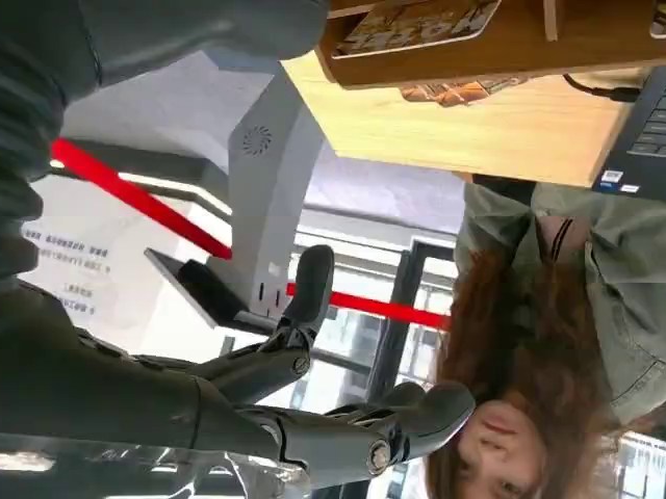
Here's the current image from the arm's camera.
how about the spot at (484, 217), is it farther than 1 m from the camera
No

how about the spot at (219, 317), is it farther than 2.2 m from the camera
No

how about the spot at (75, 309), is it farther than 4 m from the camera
No

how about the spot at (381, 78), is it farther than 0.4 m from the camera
No

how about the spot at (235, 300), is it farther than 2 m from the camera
No

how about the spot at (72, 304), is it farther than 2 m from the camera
Yes

